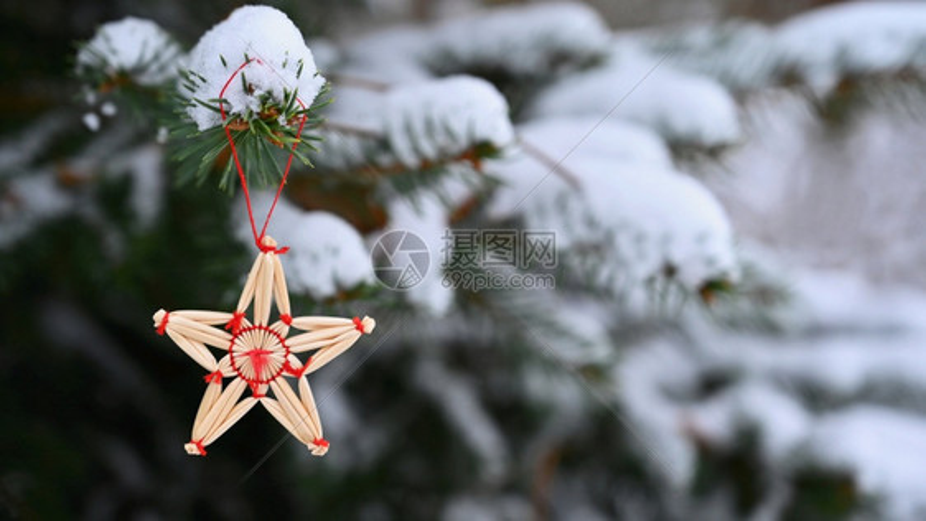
A ruler laid along the pale straw strip @ column 280, row 291 would read about 23 mm.
In reality, the pale straw strip @ column 280, row 291 is 4 mm wide.
The five-pointed star measures 62 mm across.
Judging from the image, the red string loop @ column 241, row 170 is about 54 mm long.
